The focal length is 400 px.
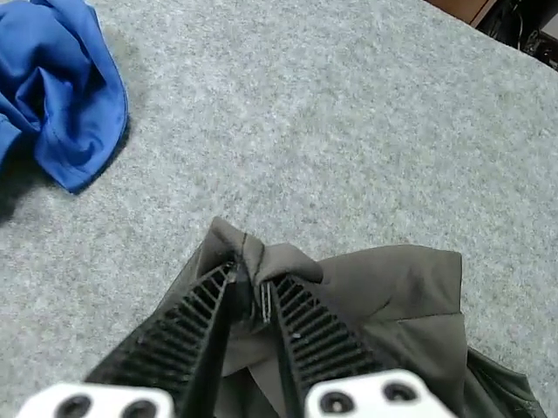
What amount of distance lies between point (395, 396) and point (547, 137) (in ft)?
1.248

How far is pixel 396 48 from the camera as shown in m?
0.380

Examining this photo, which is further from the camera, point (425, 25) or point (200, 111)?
point (425, 25)

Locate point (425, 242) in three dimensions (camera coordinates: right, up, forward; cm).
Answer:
(12.0, -2.9, 30.2)

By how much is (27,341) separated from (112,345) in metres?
0.051

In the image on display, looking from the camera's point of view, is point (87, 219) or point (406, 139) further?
point (406, 139)

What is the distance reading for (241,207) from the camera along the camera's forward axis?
29.4 cm

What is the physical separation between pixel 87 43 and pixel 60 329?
0.198 m

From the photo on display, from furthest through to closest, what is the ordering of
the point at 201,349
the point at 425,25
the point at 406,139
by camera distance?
the point at 425,25
the point at 406,139
the point at 201,349

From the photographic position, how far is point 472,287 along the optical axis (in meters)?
0.291

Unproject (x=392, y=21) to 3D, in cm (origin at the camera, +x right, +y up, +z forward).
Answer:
(12.4, 18.1, 39.5)

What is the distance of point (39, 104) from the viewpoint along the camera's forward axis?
0.952 feet

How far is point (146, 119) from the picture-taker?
315 mm

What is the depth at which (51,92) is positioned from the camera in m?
0.283

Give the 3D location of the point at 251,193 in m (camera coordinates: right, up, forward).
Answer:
(-0.012, 0.008, 0.300)

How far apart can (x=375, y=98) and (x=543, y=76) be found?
18.6 cm

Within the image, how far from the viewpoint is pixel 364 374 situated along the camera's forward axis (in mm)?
82

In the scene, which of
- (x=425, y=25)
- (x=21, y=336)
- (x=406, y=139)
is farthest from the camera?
(x=425, y=25)

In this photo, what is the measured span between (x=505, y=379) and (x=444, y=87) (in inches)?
9.81

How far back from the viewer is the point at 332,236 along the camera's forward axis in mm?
294

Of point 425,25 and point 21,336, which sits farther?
point 425,25

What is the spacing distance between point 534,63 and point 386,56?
0.159 meters

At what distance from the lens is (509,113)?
367 mm
